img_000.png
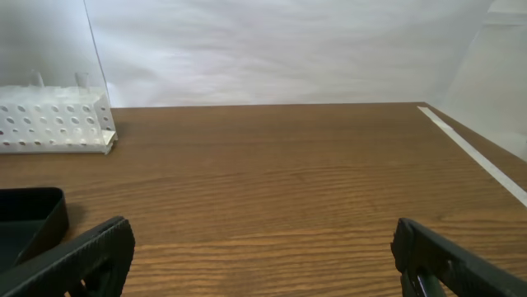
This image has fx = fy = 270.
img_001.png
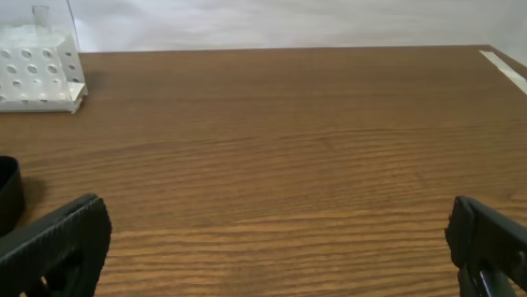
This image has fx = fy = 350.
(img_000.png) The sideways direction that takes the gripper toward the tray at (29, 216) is left.
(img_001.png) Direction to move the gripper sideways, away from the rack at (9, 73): right.
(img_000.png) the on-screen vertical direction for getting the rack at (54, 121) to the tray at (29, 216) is down
